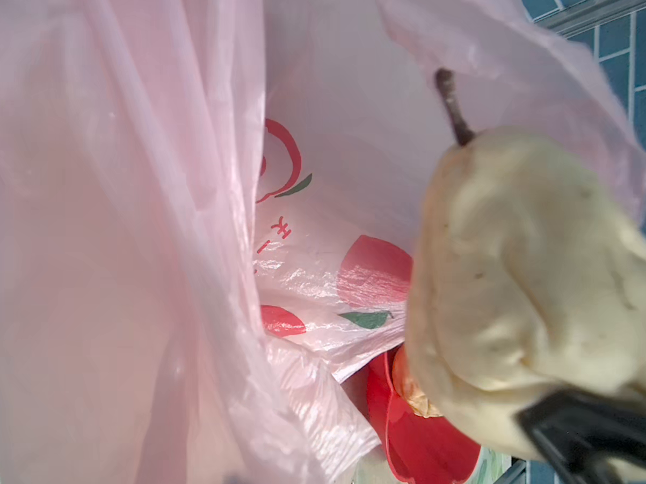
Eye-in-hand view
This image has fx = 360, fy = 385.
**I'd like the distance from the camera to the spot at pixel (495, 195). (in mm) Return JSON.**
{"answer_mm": 106}

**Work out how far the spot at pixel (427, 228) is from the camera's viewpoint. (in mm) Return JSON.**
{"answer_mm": 113}

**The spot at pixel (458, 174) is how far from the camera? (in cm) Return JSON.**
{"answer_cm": 10.9}

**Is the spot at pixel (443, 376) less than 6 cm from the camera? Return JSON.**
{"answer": false}

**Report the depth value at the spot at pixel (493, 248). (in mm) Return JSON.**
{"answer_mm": 103}

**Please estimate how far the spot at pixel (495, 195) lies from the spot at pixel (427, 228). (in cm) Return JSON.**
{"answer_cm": 1.7}

